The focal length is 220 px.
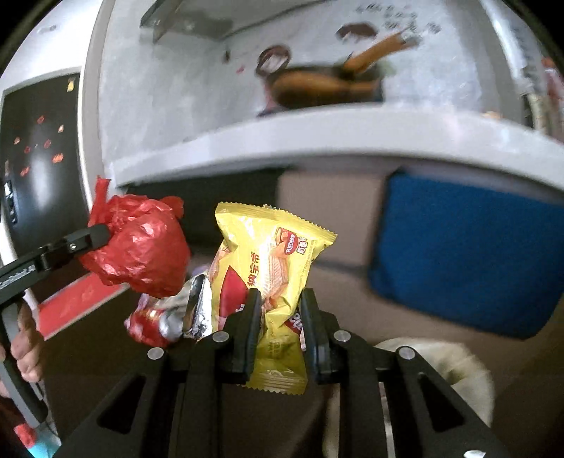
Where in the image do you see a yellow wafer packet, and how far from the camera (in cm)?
(271, 267), 12.0 cm

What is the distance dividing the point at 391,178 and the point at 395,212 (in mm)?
42

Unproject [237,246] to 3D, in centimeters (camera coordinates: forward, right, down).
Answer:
(12.7, -2.6, 0.5)

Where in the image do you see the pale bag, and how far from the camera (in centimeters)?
(440, 366), 22.9 centimeters

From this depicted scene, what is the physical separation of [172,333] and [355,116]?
436 mm

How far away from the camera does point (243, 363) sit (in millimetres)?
68

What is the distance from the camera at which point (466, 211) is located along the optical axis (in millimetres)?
183

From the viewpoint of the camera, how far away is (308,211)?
31.0cm

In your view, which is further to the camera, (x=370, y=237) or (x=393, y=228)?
(x=370, y=237)

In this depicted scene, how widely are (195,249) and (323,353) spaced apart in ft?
1.508

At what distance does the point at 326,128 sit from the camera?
0.224 metres

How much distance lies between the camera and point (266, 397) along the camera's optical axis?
0.248 meters

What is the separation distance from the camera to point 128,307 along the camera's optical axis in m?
0.436

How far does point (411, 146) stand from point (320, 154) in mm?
122

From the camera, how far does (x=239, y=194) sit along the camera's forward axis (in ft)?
1.151

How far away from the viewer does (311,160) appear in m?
0.283

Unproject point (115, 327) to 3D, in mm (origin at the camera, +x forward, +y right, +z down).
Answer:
(365, -390, 208)

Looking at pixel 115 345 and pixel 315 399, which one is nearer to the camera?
pixel 315 399

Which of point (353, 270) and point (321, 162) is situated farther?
point (353, 270)
